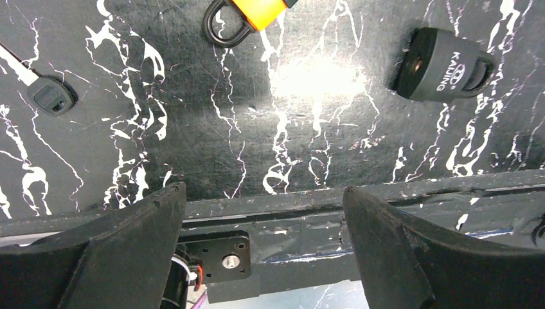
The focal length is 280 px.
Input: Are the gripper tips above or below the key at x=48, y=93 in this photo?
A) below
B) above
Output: A
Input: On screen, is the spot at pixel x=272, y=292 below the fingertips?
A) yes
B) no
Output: A
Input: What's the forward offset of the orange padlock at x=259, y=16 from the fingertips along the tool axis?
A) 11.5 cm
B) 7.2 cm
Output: A
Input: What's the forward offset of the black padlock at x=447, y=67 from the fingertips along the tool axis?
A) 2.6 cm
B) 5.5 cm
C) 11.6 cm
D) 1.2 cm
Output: C
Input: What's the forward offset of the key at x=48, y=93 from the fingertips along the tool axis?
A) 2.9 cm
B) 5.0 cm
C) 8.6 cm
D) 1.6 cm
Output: C
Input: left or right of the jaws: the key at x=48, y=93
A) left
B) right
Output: A
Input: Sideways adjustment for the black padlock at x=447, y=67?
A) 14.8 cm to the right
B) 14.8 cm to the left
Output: A
